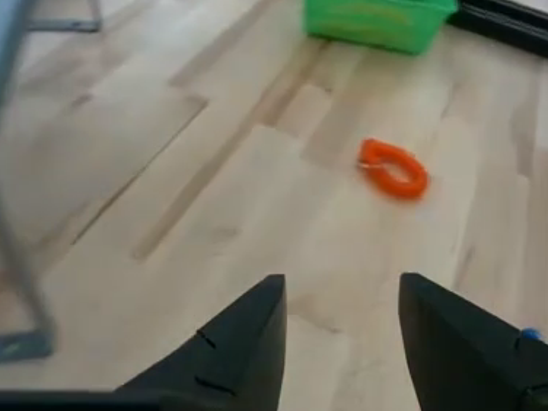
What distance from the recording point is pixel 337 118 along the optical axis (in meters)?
0.396

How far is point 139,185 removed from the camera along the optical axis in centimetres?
31.8

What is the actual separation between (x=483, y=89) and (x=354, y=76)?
13.4cm

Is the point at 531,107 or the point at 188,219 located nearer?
the point at 188,219

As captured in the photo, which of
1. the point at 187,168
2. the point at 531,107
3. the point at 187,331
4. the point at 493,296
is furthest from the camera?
the point at 531,107

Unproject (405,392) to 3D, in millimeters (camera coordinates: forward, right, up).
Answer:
(250, 71, -101)

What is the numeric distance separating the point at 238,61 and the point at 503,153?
0.247m

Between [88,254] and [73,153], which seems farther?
[73,153]

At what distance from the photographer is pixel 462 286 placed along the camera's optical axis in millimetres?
301

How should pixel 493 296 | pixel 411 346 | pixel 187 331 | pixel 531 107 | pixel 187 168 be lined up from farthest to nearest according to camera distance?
1. pixel 531 107
2. pixel 187 168
3. pixel 493 296
4. pixel 187 331
5. pixel 411 346

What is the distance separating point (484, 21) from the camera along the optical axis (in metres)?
0.517

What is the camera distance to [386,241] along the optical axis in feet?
1.037

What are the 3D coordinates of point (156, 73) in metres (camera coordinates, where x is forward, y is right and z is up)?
(0.400, -0.097, 0.110)

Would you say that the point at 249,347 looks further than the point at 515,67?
No

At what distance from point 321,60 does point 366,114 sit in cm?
8.0

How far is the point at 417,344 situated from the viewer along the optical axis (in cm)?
9.2

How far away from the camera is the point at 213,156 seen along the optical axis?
34.5cm

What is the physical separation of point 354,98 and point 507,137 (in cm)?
14.3

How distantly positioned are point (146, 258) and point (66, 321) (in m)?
0.054

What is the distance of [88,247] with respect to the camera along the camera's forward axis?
283 mm

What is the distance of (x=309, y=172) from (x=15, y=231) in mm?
193

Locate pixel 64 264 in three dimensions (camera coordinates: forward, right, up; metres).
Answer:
(0.273, -0.118, -0.033)

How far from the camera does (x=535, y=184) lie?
0.377m
